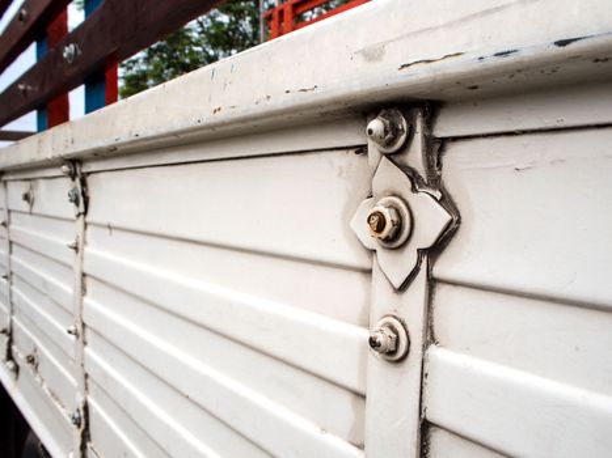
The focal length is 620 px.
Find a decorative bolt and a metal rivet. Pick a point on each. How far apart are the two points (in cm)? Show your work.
Decorative bolt: at (388, 131), depth ≈ 33.3 cm
Metal rivet: at (389, 221), depth ≈ 33.4 cm
Gap in the image plane ≈ 4.8 cm
Depth gap = 33.4 − 33.3 = 0.1 cm
Straight-line distance = √(gap in the image plane² + depth gap²) = √(4.8² + 0.1²) = 4.8 cm
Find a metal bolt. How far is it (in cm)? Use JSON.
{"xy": [389, 339], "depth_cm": 33.7}
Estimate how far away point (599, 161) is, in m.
0.276
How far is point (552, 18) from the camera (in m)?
0.261
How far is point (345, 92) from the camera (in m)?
0.336
